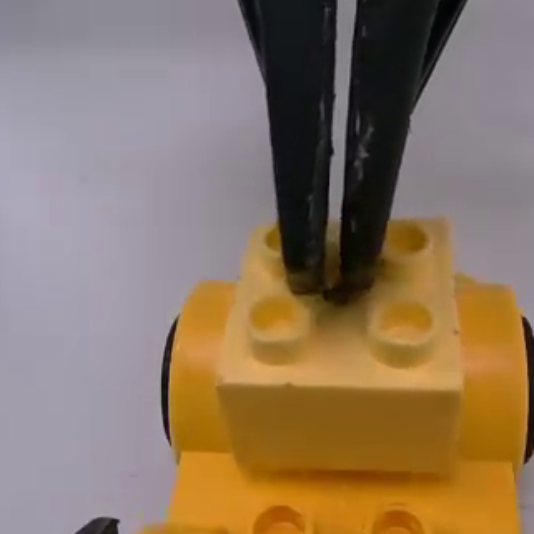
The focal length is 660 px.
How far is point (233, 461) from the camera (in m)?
0.100
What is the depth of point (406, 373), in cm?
8.2
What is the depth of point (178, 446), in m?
0.103
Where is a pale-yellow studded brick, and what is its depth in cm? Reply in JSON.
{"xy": [341, 426], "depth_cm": 8.6}
